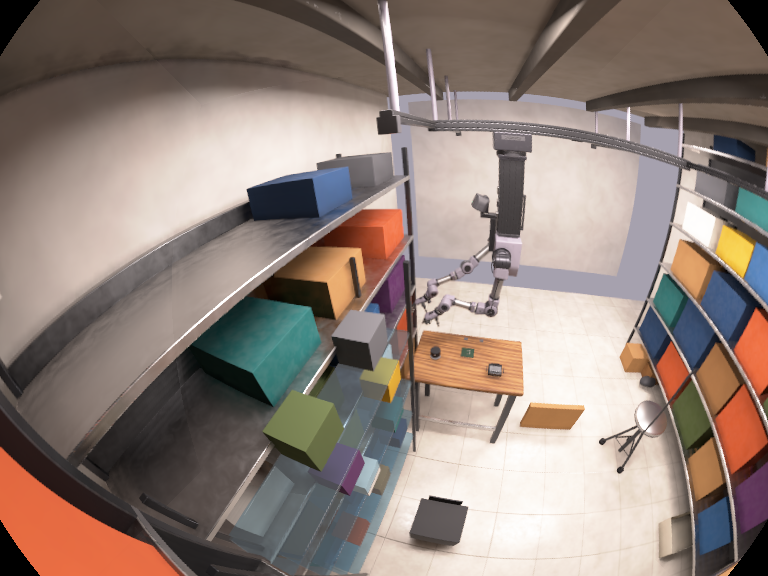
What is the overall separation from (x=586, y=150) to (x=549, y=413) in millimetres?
4201

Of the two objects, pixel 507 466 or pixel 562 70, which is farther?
pixel 507 466

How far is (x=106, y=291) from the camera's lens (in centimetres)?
56.3

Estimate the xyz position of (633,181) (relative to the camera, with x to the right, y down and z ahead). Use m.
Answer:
(4.481, -1.913, 3.105)

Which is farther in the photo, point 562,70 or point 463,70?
point 463,70

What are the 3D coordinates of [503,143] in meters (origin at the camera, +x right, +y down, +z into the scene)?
(0.674, -0.815, 1.272)

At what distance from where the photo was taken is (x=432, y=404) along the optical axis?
8.317ft

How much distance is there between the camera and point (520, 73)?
1479mm

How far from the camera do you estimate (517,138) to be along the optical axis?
122.5cm

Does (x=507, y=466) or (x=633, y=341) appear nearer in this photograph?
(x=507, y=466)

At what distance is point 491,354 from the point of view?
192.6 centimetres

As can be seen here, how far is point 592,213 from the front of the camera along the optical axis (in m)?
3.763

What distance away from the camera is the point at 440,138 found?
4140 millimetres

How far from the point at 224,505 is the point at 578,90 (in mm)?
3689

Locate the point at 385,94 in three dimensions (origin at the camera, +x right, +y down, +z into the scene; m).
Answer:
(0.019, -2.409, 2.770)

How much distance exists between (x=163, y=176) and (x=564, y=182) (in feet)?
17.018

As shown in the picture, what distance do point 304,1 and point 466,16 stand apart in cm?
76.9

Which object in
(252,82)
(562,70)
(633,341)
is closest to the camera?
(252,82)

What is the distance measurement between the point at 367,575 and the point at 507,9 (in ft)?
10.945

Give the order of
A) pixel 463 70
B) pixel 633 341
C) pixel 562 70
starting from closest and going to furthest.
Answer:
pixel 562 70
pixel 463 70
pixel 633 341

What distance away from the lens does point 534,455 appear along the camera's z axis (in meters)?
1.838

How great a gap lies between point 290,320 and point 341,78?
2078mm

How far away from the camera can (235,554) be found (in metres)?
0.331
